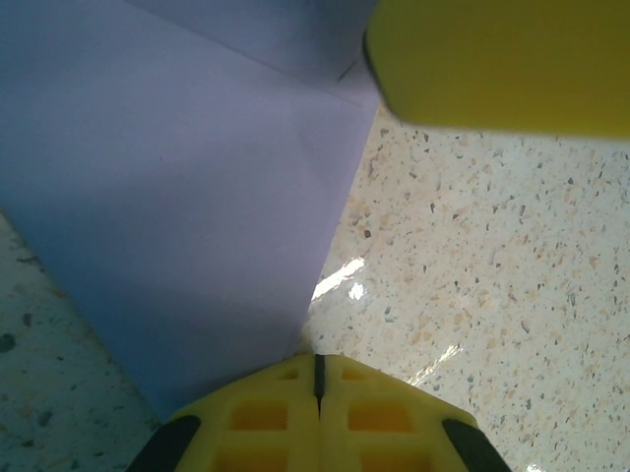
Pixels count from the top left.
[request] Determine the distance from the spot at (419, 196) to the spot at (174, 219). (in millimeters)
[reply] 63
[request] The spot at (191, 74) is how far from the spot at (528, 387) (millimeters)?
[reply] 145
[request] Report the depth value at the spot at (528, 387). (in millimeters)
[reply] 135
